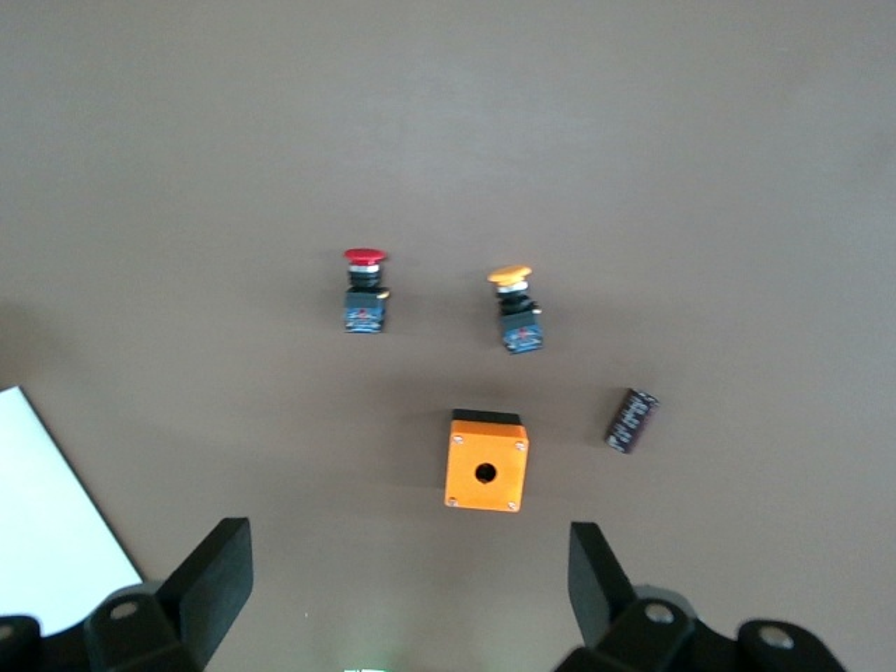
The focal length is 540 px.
In this picture, how far from the camera is the red-capped button in cm? Roughly is fine. Say it as you would aloud.

Fifty-one centimetres

Please work out how wide the orange box is. Measure in cm. Roughly is fine. Say it as you would aloud.

Seven centimetres

Distance from the orange box located at x=486, y=441 to the red-capped button located at x=359, y=255 in cm? Roughly is fine. Say it as you would aloud.

Twenty-one centimetres

